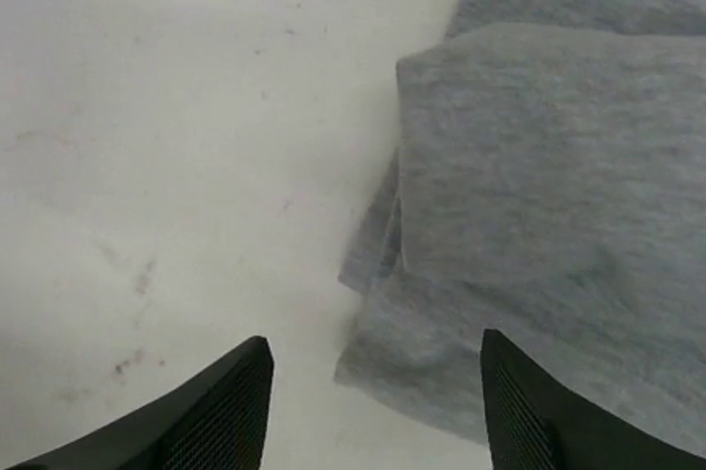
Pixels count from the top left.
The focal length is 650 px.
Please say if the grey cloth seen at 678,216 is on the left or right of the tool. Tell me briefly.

Should be right.

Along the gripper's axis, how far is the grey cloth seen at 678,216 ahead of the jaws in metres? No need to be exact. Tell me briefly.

0.05 meters ahead.

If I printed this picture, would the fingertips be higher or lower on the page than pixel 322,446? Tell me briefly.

The fingertips are higher in the picture.

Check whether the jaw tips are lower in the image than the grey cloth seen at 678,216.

Yes.

